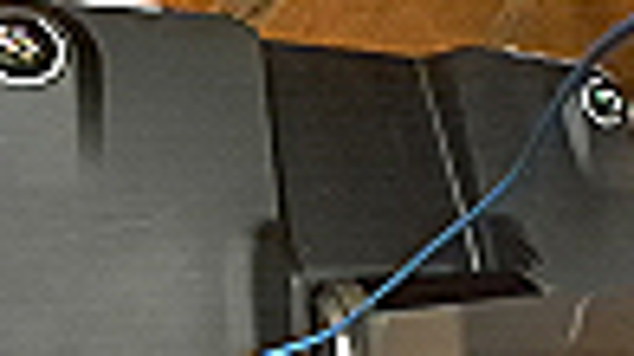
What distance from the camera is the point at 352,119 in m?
0.56

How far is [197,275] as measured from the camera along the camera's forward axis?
0.43m

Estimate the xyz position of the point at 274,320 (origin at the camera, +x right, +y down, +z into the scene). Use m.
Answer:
(-0.030, 0.102, 0.422)

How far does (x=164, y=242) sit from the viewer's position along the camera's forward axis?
0.43m

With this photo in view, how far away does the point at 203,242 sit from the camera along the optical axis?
1.432 feet

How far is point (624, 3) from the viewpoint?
1075mm

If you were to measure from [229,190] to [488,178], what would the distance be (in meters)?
0.24

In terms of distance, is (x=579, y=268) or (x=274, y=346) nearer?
(x=274, y=346)

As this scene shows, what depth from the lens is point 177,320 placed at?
1.353ft

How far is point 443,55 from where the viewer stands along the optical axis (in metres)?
0.60

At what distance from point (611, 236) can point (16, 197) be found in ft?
1.71

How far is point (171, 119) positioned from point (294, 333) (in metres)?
0.19

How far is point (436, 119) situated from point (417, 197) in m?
0.09

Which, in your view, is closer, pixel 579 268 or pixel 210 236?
pixel 210 236

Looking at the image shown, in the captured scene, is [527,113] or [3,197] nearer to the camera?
[3,197]

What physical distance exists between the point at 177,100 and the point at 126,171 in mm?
70

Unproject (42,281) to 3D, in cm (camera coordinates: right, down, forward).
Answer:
(-17.7, 6.9, 40.5)

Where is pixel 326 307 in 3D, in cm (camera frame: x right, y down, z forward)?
(0.6, 8.5, 38.0)

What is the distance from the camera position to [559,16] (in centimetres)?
101.9

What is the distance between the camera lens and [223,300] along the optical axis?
1.385 feet

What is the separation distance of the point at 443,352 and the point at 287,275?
0.17 meters
